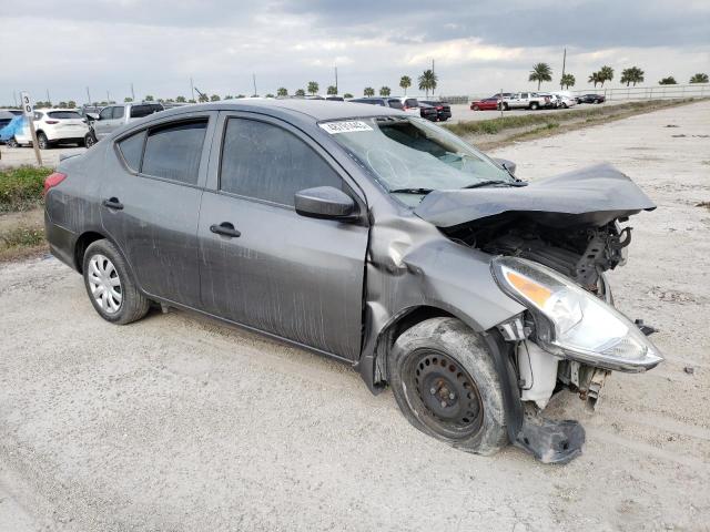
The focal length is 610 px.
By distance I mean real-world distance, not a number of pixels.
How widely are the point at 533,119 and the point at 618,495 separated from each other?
33.7 metres

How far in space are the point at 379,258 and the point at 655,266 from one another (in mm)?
4085

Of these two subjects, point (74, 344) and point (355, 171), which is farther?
point (74, 344)

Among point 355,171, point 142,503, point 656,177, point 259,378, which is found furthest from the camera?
point 656,177

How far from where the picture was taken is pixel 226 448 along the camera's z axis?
10.2 ft

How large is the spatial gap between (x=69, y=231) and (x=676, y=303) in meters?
4.91

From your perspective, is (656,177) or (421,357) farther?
(656,177)

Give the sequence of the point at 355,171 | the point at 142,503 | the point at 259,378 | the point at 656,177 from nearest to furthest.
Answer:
the point at 142,503, the point at 355,171, the point at 259,378, the point at 656,177

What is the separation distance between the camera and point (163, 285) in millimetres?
4168

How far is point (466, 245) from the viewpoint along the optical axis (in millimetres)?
2990

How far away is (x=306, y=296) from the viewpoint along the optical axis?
11.0ft

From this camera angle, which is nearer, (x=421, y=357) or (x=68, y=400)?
(x=421, y=357)

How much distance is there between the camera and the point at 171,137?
165 inches

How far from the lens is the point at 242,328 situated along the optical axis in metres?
3.84

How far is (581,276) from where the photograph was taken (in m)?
3.18

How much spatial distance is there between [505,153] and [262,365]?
14750 millimetres

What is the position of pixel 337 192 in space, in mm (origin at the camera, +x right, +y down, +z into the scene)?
(-88, -379, 3131)

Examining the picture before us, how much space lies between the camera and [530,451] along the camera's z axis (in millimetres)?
2818

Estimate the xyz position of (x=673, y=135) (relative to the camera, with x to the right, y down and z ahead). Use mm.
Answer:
(11462, -4684, 21906)

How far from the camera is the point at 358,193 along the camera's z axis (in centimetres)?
319

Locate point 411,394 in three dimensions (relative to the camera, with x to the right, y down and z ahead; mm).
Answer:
(292, 667, 3172)

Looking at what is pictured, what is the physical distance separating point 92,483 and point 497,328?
2020 millimetres

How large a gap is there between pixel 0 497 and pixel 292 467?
52.1 inches
